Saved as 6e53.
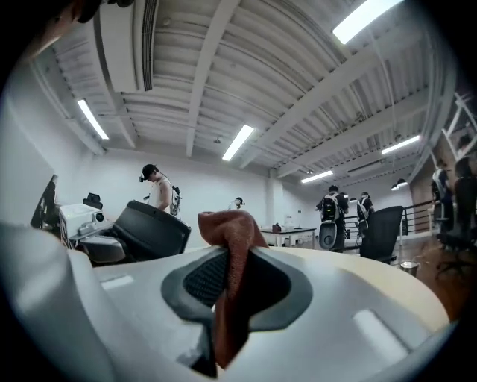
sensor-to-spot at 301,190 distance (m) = 5.16
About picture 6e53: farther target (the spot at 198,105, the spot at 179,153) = spot at 179,153
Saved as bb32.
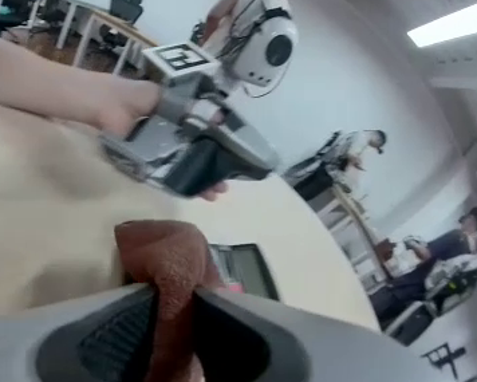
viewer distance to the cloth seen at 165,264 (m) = 0.09
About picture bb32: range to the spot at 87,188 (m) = 0.17
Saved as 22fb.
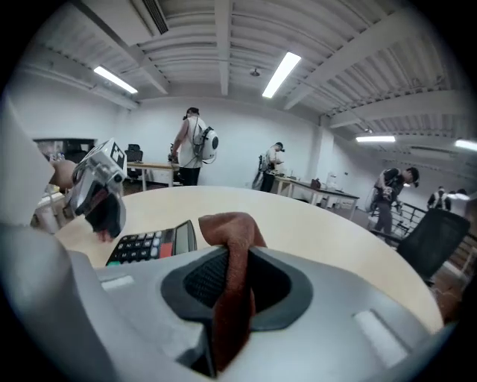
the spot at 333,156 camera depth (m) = 3.26
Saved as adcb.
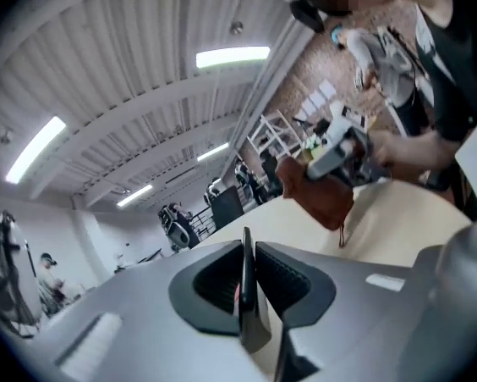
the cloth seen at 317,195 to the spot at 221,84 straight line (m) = 2.86
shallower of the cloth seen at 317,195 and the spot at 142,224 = cloth seen at 317,195
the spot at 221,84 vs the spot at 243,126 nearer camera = spot at 221,84
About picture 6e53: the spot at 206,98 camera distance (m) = 1.73
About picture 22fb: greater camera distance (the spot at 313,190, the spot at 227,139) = spot at 227,139
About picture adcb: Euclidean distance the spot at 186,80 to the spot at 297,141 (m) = 2.71
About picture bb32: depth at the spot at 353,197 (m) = 2.85
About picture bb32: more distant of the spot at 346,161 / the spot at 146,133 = spot at 346,161
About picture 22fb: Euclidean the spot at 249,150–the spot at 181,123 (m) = 2.20
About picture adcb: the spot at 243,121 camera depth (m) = 3.85
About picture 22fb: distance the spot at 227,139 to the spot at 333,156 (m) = 3.72
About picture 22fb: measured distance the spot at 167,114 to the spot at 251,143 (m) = 2.74
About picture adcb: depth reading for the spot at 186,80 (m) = 1.73
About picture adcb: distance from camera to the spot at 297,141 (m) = 2.74
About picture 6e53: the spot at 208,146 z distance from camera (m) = 3.28
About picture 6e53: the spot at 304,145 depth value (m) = 2.95
